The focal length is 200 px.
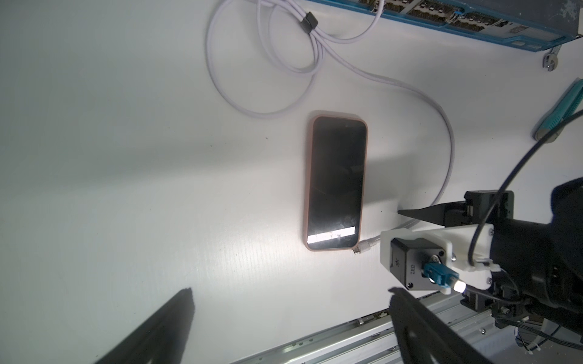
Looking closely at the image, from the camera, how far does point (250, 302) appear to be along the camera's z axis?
234 mm

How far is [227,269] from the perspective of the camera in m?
0.22

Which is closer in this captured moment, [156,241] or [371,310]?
[156,241]

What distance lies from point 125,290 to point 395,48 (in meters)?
0.40

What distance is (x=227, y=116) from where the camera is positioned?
0.21 metres

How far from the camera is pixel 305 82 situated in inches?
9.12

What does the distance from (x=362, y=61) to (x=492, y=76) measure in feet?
0.76

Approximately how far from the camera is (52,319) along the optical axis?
18.4 centimetres

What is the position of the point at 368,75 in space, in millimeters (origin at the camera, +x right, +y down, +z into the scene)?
(95, -121, 251)

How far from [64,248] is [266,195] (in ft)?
0.61

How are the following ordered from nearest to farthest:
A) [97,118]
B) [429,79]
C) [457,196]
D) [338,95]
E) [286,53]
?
[97,118]
[286,53]
[338,95]
[429,79]
[457,196]

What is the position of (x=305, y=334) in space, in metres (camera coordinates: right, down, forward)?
(0.018, 0.182, 0.258)

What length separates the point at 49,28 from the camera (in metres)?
0.17

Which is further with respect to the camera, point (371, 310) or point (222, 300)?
point (371, 310)

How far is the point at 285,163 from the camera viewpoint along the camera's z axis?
0.23 m

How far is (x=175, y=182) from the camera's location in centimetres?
20.3

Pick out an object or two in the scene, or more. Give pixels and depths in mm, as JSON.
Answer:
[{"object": "phone", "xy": [336, 182], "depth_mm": 242}]
